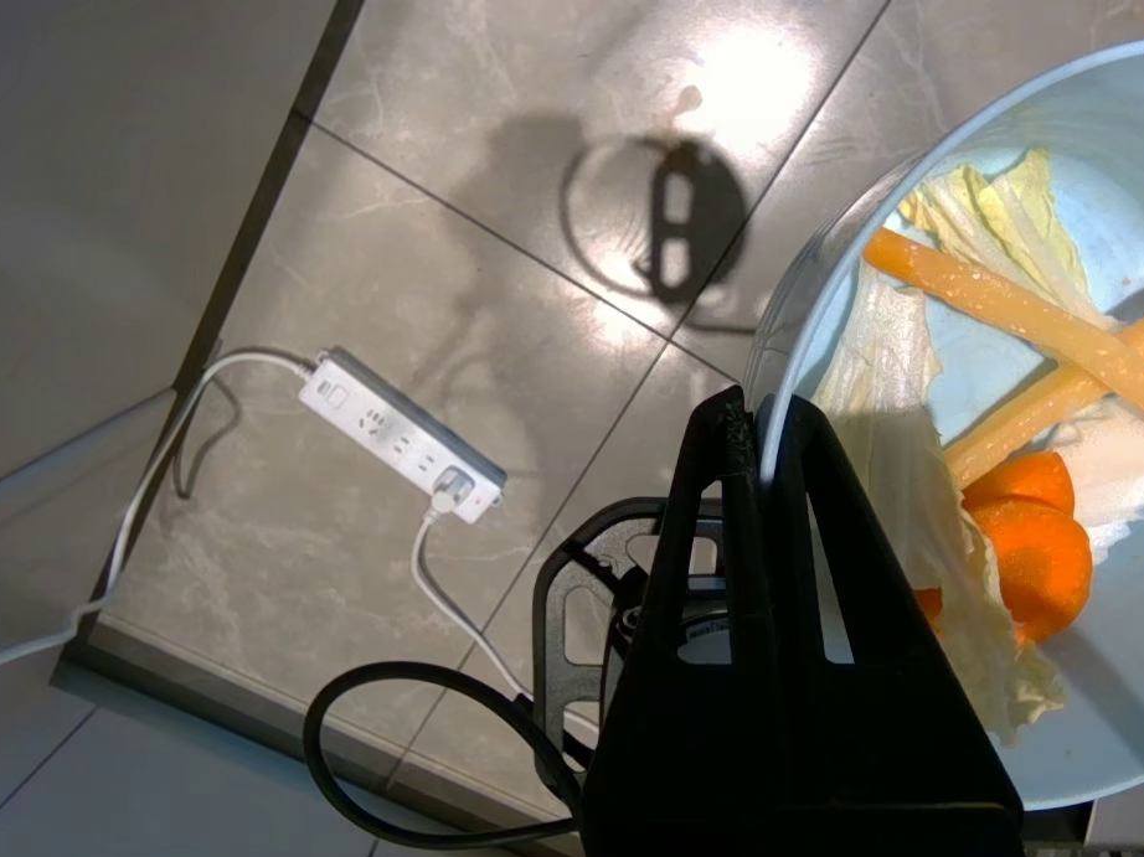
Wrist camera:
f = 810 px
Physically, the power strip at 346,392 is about 0.214 meters in length.
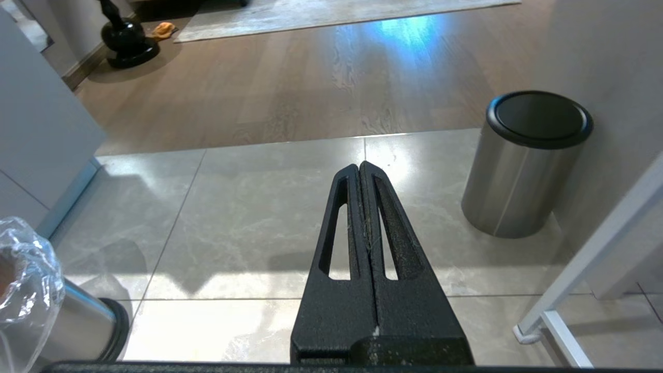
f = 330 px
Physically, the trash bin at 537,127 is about 0.353 meters in length.
